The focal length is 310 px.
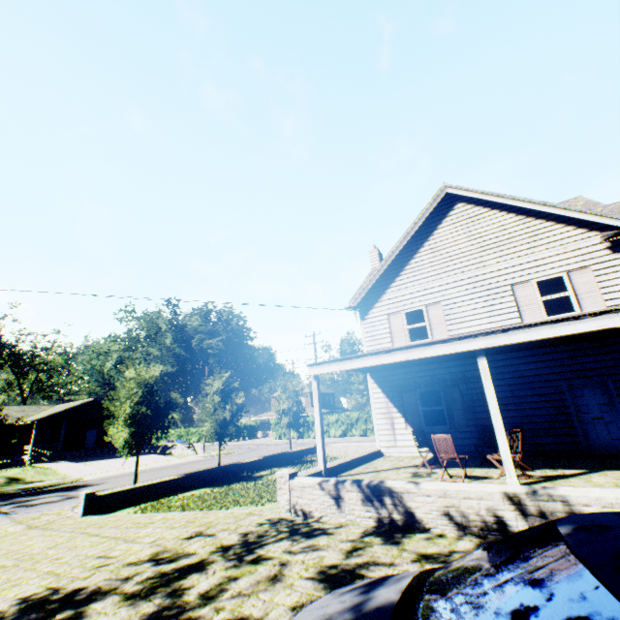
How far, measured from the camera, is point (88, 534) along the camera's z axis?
9.03m

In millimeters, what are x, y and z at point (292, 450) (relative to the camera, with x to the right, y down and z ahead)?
(-1451, 11410, 25094)

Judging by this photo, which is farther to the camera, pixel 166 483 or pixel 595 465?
pixel 166 483

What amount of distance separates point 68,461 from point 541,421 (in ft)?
136

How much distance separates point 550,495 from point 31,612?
26.8 feet

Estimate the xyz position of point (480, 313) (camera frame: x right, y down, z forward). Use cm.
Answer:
(684, 14, 1248)

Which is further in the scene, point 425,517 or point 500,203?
point 500,203

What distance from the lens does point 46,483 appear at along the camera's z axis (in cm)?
2267

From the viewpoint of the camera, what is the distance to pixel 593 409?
33.1 ft

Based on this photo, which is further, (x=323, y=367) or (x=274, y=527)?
(x=323, y=367)

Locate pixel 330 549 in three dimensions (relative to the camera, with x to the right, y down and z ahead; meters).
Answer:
(0.38, 4.38, 5.66)

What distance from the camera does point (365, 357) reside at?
9.32 metres

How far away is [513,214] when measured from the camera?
12633 mm

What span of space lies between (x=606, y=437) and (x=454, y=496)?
7.53m

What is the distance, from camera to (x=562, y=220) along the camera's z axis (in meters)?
11.7

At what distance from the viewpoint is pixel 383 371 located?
14.1 m

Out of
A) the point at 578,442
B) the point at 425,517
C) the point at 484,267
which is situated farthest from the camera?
the point at 484,267

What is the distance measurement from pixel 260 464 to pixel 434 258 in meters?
17.9

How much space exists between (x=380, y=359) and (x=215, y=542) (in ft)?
19.2

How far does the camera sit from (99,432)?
41.2 m

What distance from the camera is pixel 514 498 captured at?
5.55 m

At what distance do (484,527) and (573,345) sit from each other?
8.16 m

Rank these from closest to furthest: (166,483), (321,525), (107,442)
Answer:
1. (321,525)
2. (166,483)
3. (107,442)
